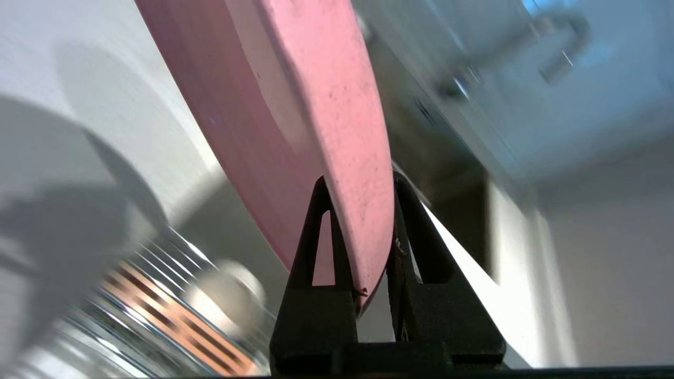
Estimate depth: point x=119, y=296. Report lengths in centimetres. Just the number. 23.8
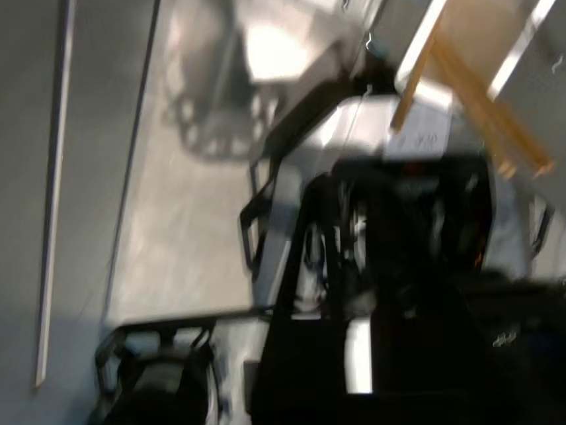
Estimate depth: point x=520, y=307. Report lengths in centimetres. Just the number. 38.9
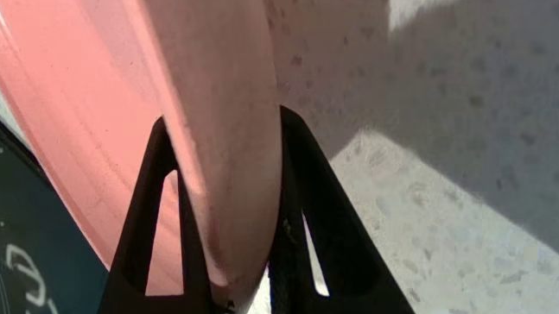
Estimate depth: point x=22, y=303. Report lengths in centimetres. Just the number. 32.0
